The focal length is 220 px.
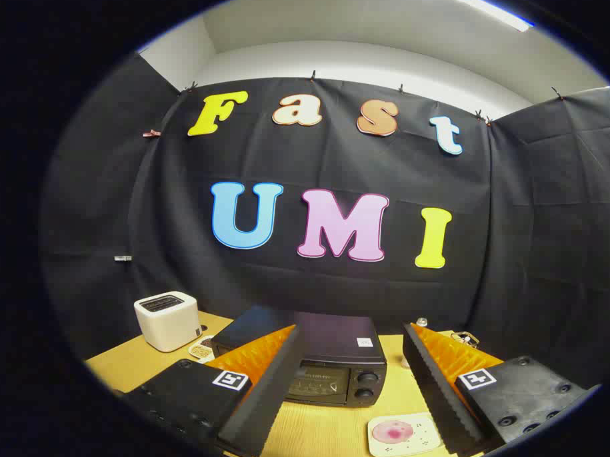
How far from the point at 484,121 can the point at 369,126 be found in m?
0.83

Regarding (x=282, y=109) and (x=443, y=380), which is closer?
(x=443, y=380)

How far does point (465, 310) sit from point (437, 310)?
192 mm

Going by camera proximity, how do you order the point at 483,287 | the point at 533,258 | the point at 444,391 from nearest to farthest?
1. the point at 444,391
2. the point at 533,258
3. the point at 483,287

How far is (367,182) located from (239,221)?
57.2cm

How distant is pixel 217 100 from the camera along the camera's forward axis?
0.94 meters

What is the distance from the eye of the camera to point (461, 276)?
0.83 meters

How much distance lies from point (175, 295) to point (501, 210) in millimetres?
1503

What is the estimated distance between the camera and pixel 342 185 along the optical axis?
0.89 meters

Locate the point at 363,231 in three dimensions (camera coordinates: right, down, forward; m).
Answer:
(0.239, 0.013, 0.874)

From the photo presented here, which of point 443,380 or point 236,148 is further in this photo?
point 236,148

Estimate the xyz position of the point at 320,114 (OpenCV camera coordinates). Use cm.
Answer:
(4.1, -62.5, 91.2)

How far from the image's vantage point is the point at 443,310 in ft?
2.72

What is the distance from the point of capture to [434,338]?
0.10 metres

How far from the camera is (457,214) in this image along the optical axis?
0.85 meters

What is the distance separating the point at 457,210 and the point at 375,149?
1.705ft

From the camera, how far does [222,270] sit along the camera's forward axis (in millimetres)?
890

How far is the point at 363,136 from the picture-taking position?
0.90 meters

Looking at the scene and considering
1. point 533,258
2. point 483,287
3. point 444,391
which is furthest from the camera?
point 483,287

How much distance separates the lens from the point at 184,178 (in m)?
0.92

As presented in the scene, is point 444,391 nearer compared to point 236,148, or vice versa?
point 444,391

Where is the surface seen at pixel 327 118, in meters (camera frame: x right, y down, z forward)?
(0.077, -0.597, 0.908)

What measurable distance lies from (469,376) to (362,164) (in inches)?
37.24
